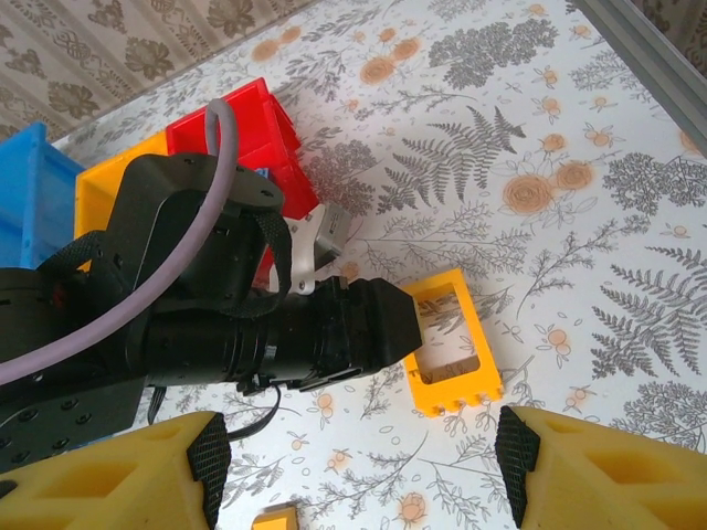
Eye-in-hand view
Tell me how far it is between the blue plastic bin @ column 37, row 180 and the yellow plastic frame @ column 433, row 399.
17.7in
